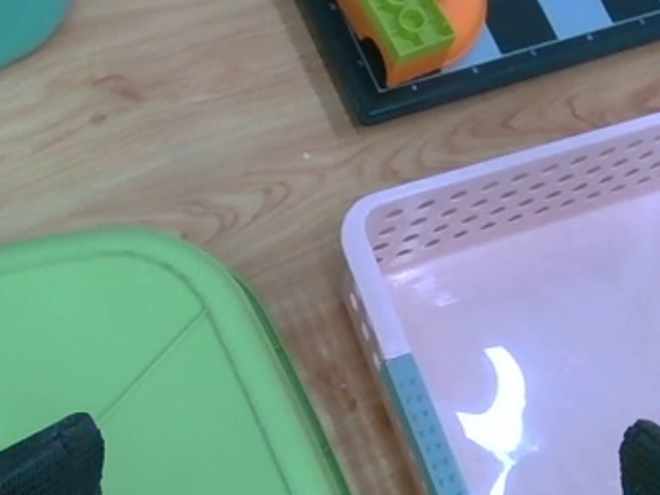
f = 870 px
(1) Distance from camera: which is greater, the spot at pixel (318, 491) or the spot at pixel (274, 262)? Answer in a sentence.
Solution: It's the spot at pixel (274, 262).
(2) In this picture, how far from the camera is the spot at pixel (616, 184)? Answer in a sentence.
Solution: The camera is 43.0 cm from the spot at pixel (616, 184).
(3) Say the depth of the spot at pixel (415, 139). Tell me briefly.
Solution: Maybe 45.6 cm.
